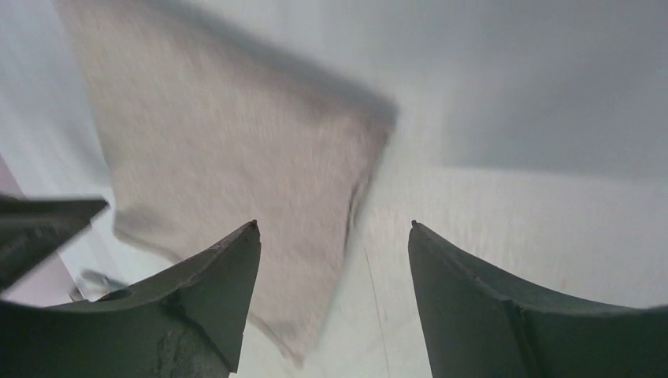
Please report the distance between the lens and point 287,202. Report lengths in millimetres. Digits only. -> 234
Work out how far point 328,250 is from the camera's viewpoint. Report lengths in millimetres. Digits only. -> 233
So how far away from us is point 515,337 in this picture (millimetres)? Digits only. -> 61
